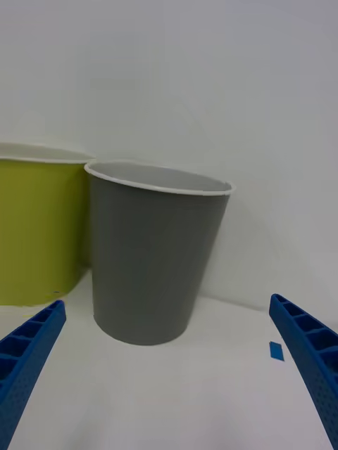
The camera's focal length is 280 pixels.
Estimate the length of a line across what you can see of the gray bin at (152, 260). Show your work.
Actual size ≈ 27.9 cm
Edge pixels: (129, 343), (160, 167)
Size in pixels = √((160 − 129)² + (343 − 167)²) = 179 px
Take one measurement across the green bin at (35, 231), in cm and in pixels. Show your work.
Actual size ≈ 28.4 cm
Edge pixels: (45, 147), (45, 304)
Size in pixels = 304 − 147 = 157 px
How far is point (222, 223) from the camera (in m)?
0.50
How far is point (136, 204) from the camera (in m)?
0.31
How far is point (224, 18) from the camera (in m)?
0.40
